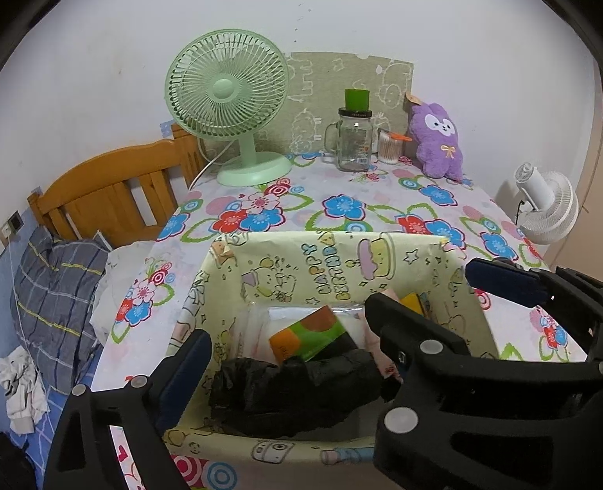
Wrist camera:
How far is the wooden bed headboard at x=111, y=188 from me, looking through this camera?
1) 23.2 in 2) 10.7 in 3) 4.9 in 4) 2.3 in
1) 23.2 in

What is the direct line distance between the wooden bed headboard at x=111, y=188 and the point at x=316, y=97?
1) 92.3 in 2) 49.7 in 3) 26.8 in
3) 26.8 in

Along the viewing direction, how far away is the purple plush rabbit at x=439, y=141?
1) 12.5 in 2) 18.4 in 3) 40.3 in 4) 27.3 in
2) 18.4 in

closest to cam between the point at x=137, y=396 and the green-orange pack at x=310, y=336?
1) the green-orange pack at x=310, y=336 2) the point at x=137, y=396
2) the point at x=137, y=396

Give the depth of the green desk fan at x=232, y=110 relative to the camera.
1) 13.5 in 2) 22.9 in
1) 13.5 in

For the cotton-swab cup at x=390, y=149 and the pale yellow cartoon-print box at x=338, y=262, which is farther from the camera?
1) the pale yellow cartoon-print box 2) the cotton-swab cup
2) the cotton-swab cup

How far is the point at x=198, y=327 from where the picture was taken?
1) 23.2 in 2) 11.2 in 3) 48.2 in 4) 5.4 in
4) 5.4 in

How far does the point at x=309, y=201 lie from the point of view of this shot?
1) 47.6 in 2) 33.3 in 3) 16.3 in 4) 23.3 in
3) 16.3 in

